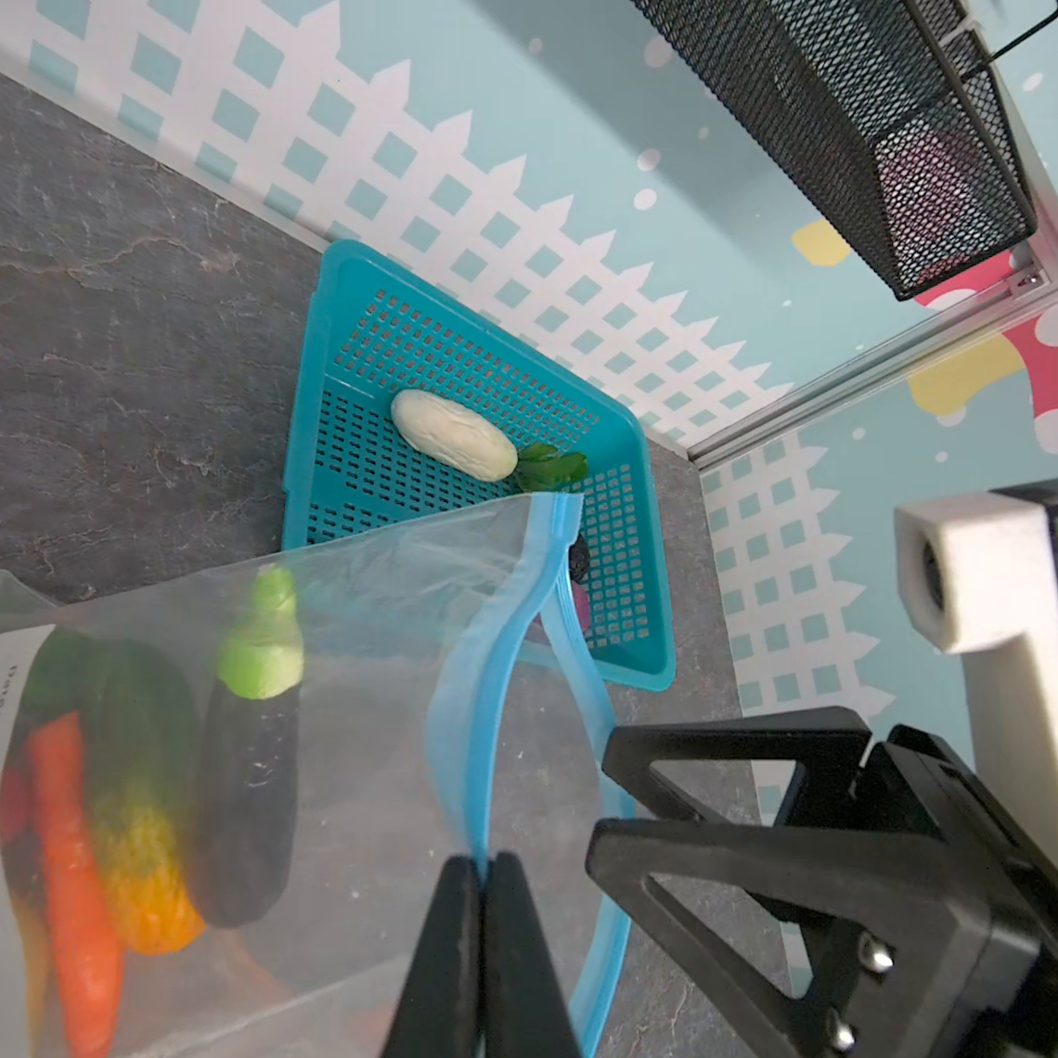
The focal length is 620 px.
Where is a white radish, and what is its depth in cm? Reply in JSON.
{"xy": [442, 427], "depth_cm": 53.6}
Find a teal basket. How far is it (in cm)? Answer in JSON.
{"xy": [393, 338], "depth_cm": 50.6}
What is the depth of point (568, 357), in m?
0.771
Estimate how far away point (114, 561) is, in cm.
37.9
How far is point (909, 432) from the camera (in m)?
0.744
